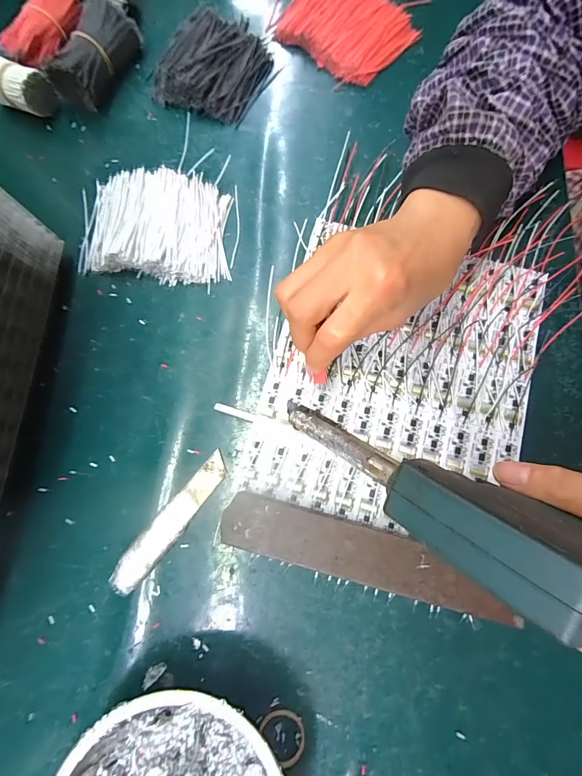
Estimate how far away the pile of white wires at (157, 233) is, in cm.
29.2
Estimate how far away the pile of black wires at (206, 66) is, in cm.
32.6
